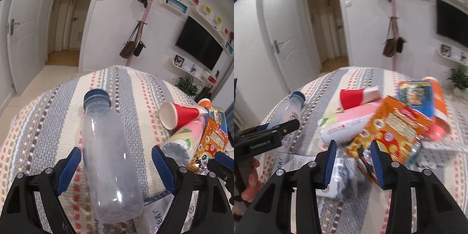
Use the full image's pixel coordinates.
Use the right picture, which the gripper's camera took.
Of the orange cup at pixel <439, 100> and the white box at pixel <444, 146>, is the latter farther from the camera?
No.
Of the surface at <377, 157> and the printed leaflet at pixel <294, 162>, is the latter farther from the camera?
Yes.
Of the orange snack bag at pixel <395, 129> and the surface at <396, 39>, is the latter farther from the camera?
Yes.
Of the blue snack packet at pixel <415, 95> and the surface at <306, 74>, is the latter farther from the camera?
Yes.
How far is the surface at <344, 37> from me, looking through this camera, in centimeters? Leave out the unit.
244.2
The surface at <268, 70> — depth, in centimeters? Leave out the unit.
101.3
